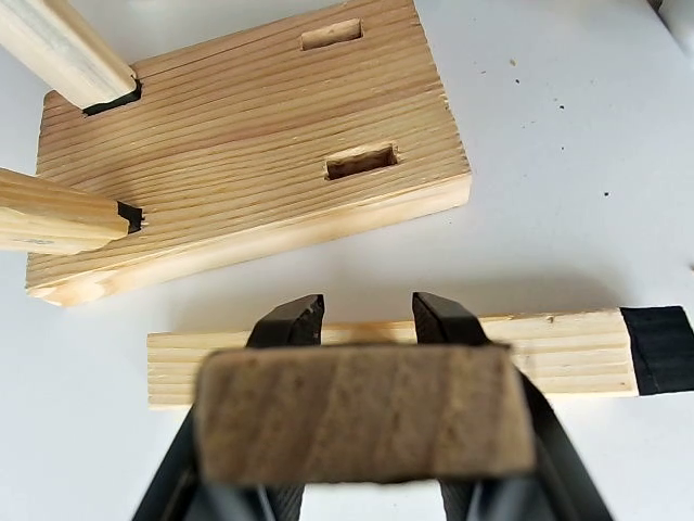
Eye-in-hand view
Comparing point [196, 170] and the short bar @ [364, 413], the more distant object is point [196, 170].
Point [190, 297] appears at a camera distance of 17.2 centimetres.
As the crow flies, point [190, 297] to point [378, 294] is 9.9 centimetres.
